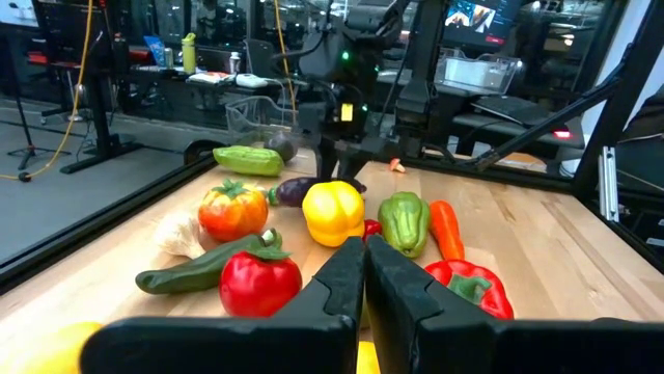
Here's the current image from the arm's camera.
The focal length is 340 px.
**Still short of the tomato seen at (233,204) after the jaws advance 4 inches straight ahead? Return a boolean.**
True

**What is the separation between the fingertips and the red pepper seen at (467,278)?**
~7.7 inches.

**Which is closer, the dark eggplant seen at (286,195) or the yellow pepper seen at (333,203), to the gripper fingertips?**
The yellow pepper.

